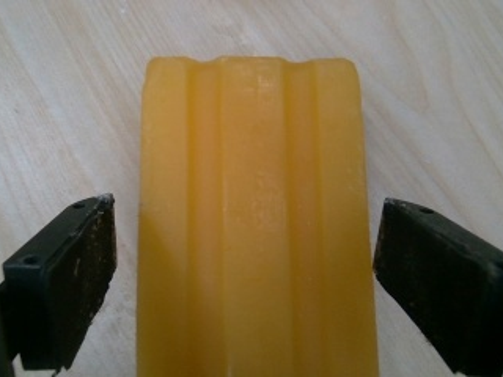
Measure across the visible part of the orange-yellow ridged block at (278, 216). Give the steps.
Real size ~ 7.0 cm
Edges: (139, 216), (367, 216)
Apparent size = 367 - 139 = 228 px
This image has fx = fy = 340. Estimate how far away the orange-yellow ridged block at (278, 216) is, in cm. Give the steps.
Distance from the camera = focal length * real size / apparent size = 340 * 7.0 / 228 = 10.4 cm
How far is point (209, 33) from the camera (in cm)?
14.4
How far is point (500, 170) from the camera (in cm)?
14.1
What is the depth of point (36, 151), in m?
0.135
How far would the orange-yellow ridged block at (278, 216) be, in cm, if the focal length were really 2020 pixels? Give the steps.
Distance from the camera = focal length * real size / apparent size = 2020 * 7.0 / 228 = 62.0 cm
